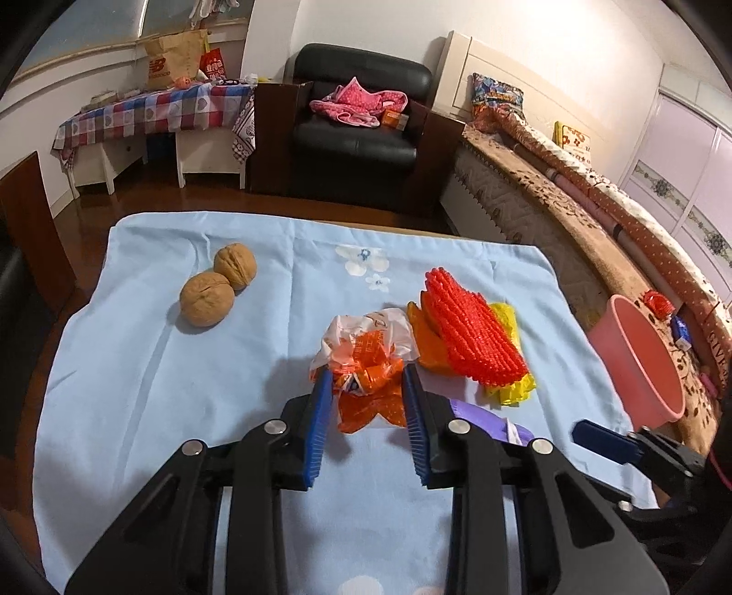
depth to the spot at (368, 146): 106.8 centimeters.
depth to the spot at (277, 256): 22.8 centimeters.
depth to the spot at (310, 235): 25.0 centimeters.
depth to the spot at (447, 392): 18.7 centimeters.
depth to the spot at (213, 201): 111.9 centimeters.
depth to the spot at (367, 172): 115.3 centimeters.
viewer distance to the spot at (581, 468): 15.1 centimeters.
